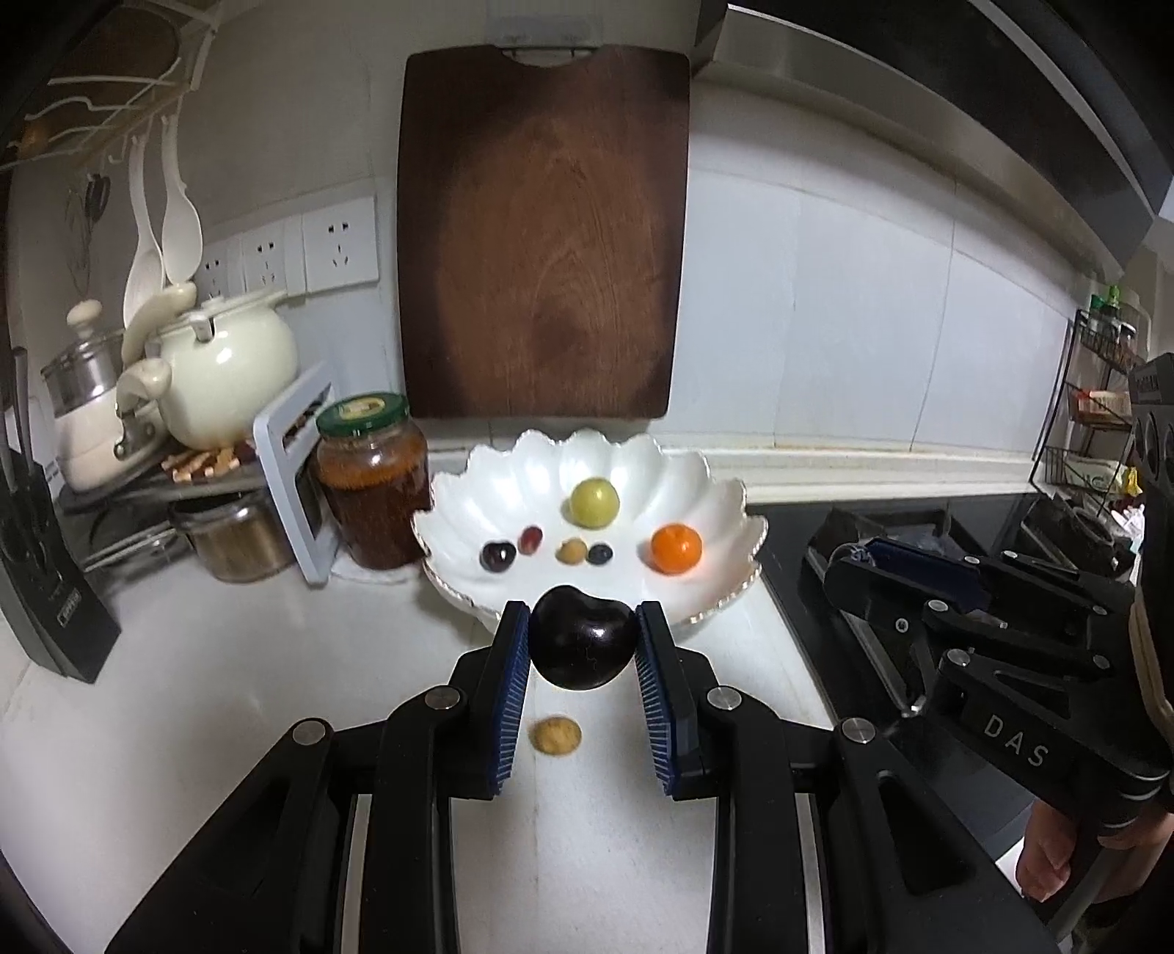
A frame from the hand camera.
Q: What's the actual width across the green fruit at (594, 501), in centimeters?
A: Just about 4.9cm.
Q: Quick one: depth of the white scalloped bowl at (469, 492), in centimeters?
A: The depth is 41.4cm.
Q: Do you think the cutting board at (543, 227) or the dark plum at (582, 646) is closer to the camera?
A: The dark plum.
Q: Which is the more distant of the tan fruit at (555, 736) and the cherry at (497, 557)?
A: My answer is the cherry.
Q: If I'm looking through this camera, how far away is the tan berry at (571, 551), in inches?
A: Estimated at 15.2in.
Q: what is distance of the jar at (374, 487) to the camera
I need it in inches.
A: 13.1in or so.
